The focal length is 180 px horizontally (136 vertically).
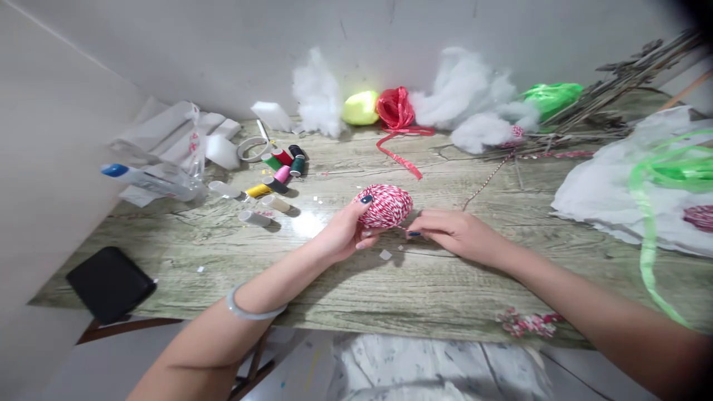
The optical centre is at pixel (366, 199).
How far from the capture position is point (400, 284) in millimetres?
242

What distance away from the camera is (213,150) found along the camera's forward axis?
364mm

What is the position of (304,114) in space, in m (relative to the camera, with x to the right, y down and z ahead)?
(-0.144, -0.262, 0.408)

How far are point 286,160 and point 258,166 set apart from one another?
8.6 cm

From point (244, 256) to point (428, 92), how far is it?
54.6 cm

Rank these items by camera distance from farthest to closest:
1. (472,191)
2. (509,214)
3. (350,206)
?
(472,191) > (509,214) > (350,206)

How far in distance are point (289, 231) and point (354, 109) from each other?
1.217ft

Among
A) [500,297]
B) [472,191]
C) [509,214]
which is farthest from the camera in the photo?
[472,191]

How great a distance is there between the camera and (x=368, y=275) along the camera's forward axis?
0.835 ft

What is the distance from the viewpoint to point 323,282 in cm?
25.9

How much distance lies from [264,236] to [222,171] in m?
0.253

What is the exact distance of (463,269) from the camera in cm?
24.4

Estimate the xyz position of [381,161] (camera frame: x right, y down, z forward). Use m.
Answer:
(0.033, -0.107, 0.368)

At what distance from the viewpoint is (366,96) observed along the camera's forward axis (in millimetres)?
387

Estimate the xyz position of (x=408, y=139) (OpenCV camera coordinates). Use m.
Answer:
(0.095, -0.177, 0.394)

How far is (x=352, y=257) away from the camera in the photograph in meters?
0.271

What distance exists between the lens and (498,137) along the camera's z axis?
11.57 inches

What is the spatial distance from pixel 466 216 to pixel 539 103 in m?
0.363

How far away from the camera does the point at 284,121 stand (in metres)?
0.420

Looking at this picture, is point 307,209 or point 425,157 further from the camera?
point 425,157

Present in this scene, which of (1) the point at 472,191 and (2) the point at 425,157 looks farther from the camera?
(2) the point at 425,157

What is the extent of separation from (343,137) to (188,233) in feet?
1.328
